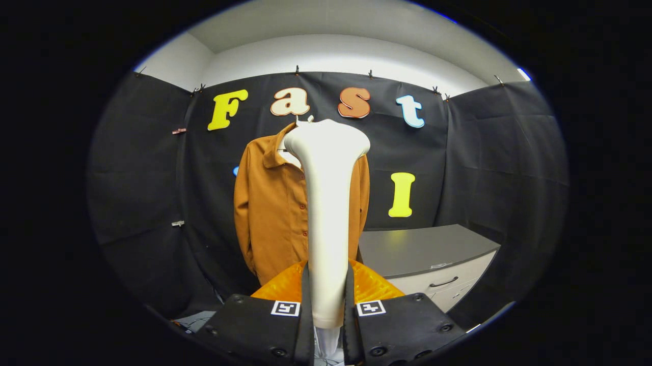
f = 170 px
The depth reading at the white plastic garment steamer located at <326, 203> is 11.9 centimeters.
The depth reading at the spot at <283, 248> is 49.0 centimeters.
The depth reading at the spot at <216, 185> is 83.0 centimeters.
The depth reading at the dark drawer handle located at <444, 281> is 32.7 centimeters.
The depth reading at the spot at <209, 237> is 84.8 centimeters.
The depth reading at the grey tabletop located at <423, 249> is 43.2 centimeters.
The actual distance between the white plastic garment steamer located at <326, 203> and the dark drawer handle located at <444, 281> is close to 49.8 centimeters.
